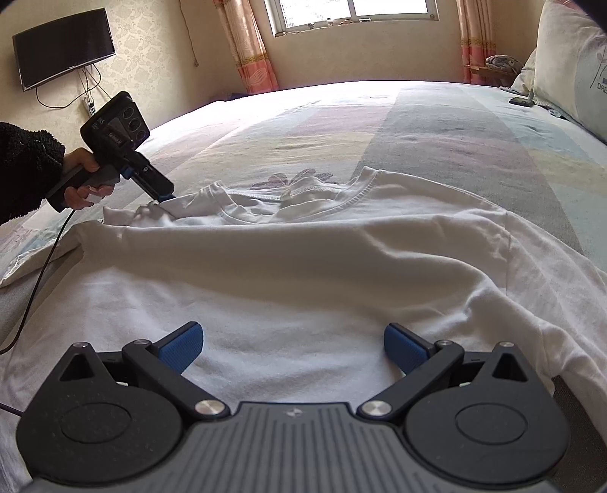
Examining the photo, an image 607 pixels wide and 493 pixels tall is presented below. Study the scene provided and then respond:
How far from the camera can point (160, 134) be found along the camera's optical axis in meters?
0.98

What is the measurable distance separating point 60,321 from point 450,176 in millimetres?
437

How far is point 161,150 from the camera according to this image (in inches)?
26.19

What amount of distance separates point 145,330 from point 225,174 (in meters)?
0.27

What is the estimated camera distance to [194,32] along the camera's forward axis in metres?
1.83

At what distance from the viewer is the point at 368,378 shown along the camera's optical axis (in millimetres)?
127

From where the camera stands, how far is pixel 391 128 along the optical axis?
40.7 centimetres

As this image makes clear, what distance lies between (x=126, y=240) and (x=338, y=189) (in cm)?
23.5

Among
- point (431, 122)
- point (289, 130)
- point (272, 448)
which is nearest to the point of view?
point (272, 448)

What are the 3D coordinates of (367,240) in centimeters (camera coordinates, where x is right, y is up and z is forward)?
(4.6, 1.3, 17.5)

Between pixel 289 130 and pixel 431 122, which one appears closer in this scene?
pixel 431 122

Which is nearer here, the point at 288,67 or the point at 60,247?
the point at 60,247

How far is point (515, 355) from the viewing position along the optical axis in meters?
0.07

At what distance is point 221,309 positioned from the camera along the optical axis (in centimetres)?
18.6

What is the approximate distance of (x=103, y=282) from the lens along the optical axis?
0.25 meters

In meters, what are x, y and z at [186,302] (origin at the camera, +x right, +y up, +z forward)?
(-0.080, -0.031, 0.198)

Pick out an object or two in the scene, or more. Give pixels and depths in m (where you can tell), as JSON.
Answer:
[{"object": "white T-shirt", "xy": [304, 266], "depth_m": 0.190}, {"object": "TV", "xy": [65, 47]}, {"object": "cable", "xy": [40, 276]}]

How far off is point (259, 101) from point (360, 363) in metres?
1.12
